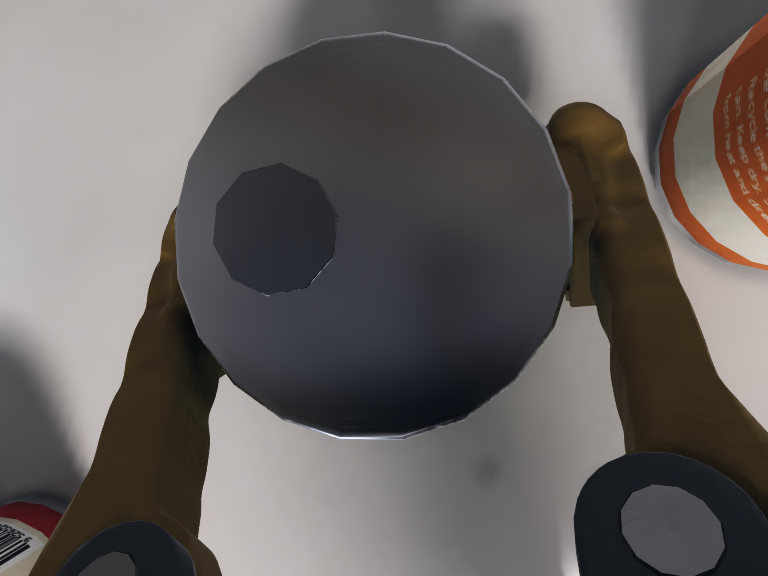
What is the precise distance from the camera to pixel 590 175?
0.333ft

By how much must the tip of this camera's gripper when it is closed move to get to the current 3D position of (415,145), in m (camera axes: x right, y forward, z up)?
(0.005, -0.042, 0.004)

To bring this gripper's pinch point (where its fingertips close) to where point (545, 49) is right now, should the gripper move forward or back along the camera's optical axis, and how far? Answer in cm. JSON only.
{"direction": "forward", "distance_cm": 5.4}

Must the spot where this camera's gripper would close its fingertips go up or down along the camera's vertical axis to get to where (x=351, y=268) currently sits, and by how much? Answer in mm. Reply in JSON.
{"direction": "down", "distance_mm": 17}

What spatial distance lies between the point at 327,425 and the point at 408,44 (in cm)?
6.8

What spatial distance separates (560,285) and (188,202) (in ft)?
0.225

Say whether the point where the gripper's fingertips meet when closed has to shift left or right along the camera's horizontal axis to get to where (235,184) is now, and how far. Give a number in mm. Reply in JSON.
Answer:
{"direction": "left", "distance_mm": 28}

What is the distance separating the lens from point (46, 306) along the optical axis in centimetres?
22.4

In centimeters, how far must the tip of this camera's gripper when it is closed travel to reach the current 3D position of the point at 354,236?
4.2

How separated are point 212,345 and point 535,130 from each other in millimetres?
69

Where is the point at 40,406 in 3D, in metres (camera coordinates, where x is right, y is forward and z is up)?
(-0.146, 0.226, -0.050)

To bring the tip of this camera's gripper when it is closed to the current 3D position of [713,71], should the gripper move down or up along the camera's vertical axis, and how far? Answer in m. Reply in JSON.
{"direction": "up", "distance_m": 0.039}

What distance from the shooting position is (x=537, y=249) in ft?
0.292

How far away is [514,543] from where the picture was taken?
7.67 inches

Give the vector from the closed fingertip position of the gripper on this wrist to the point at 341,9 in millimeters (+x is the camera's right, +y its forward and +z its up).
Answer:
(-17, 65, 84)

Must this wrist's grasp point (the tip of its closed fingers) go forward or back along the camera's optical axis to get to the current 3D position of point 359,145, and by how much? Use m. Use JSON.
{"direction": "back", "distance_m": 0.041}

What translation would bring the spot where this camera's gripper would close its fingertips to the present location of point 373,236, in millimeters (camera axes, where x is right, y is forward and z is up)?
(-3, -41, -12)

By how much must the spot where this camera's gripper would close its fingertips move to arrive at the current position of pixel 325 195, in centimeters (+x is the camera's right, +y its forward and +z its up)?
(-1.1, -4.0, -0.4)

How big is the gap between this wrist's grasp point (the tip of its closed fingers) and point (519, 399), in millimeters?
98

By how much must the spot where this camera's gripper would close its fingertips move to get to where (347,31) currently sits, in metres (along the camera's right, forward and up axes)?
(-0.014, 0.065, 0.075)
